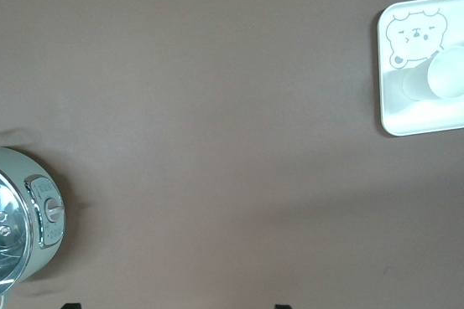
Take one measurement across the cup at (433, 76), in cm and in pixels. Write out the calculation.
Physical size: about 6.3 cm
Edge pixels: (433, 56), (433, 99)
Apparent size = 99 - 56 = 43 px
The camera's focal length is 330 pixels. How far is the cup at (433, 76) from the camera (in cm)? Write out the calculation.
Distance = focal length * physical size / apparent size = 330 * 6.3 / 43 = 48.3 cm
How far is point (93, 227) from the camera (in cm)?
62.5
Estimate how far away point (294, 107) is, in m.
0.582
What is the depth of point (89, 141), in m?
0.599
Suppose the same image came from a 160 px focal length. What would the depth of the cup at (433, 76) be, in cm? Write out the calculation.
Distance = focal length * physical size / apparent size = 160 * 6.3 / 43 = 23.4 cm
